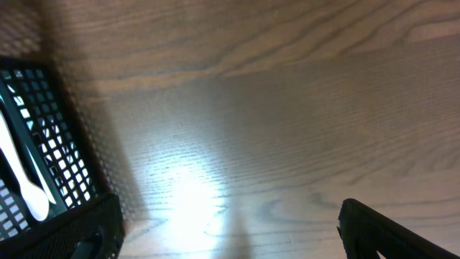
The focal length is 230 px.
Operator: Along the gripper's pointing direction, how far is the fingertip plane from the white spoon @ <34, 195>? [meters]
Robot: 0.165
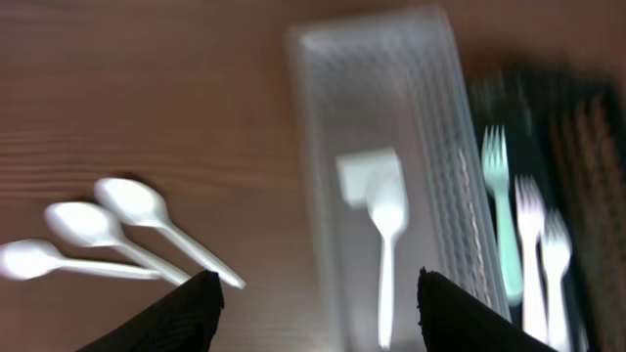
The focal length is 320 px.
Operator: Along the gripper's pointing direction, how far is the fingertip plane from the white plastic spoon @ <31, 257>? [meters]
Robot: 0.180
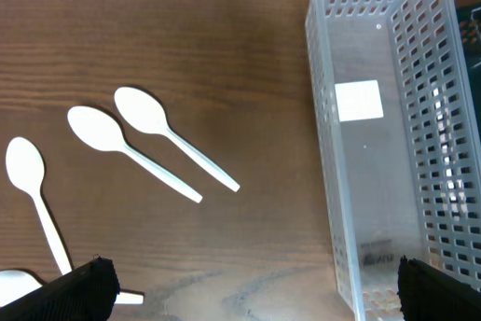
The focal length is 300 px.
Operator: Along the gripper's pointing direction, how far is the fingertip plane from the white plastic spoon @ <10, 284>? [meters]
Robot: 0.156
